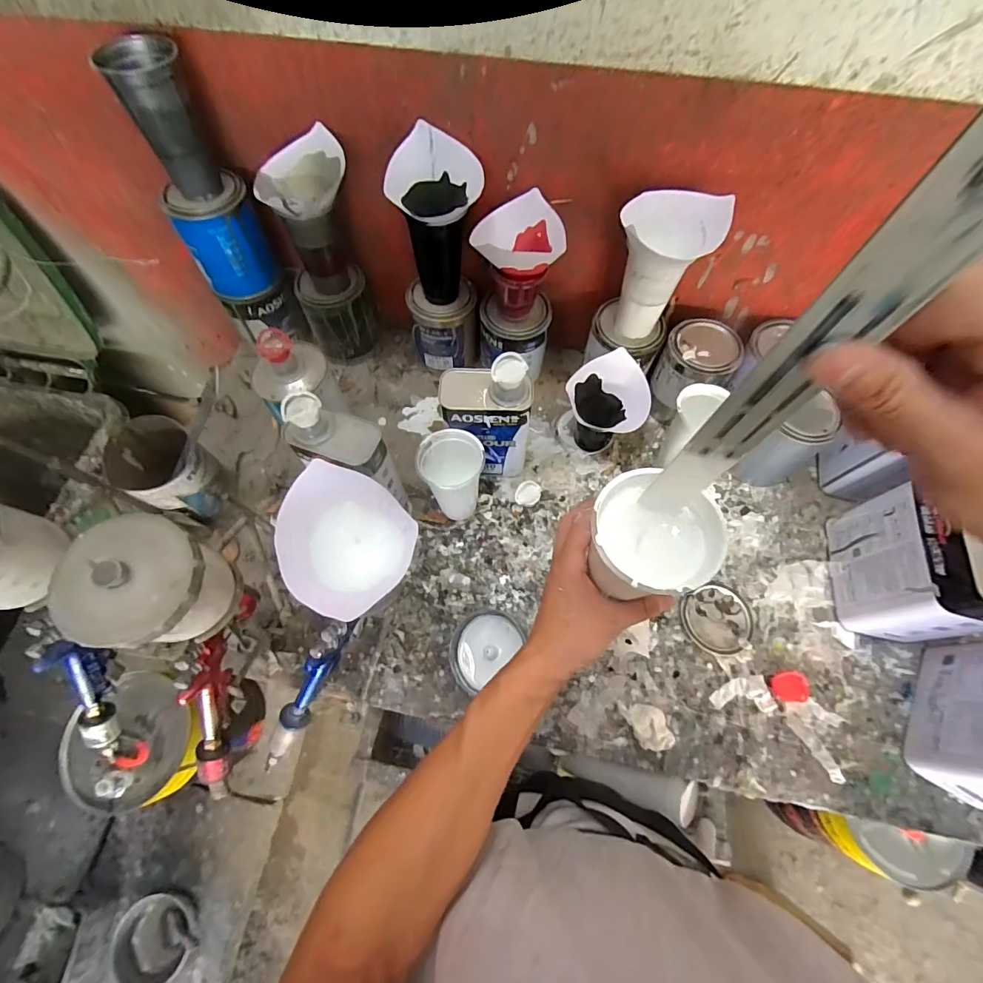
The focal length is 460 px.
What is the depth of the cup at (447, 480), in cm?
63.7
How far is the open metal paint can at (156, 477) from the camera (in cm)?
61.6
